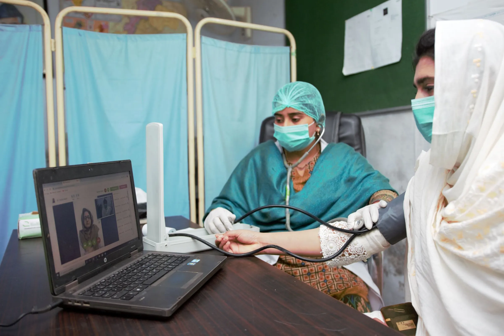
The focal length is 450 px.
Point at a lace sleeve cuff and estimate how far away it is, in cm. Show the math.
Position in the image: (353, 248)
Edge pixels: (320, 243), (389, 246)
Apparent size = √((389 - 320)² + (246 - 243)²) = 69 px
Real size ≈ 17.0 cm
Depth = focal length · real size / apparent size = 450 · 17.0 / 69 = 110.9 cm
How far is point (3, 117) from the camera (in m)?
1.987
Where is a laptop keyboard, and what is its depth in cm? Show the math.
Position in the image: (135, 276)
Edge pixels: (79, 294), (188, 256)
Apparent size = √((188 - 79)² + (294 - 256)²) = 115 px
Real size ≈ 22.5 cm
Depth = focal length · real size / apparent size = 450 · 22.5 / 115 = 88.0 cm
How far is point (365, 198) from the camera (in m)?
1.602
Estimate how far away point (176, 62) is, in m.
2.243
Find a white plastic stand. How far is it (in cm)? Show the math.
Position in the image: (158, 204)
Edge pixels: (146, 126), (185, 253)
Apparent size = √((185 - 146)² + (253 - 126)²) = 133 px
Real size ≈ 31.9 cm
Depth = focal length · real size / apparent size = 450 · 31.9 / 133 = 107.9 cm
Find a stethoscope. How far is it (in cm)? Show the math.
Position in the image: (289, 175)
Edge pixels: (286, 227), (321, 125)
Apparent size = √((321 - 286)² + (227 - 125)²) = 108 px
Real size ≈ 41.9 cm
Depth = focal length · real size / apparent size = 450 · 41.9 / 108 = 174.6 cm
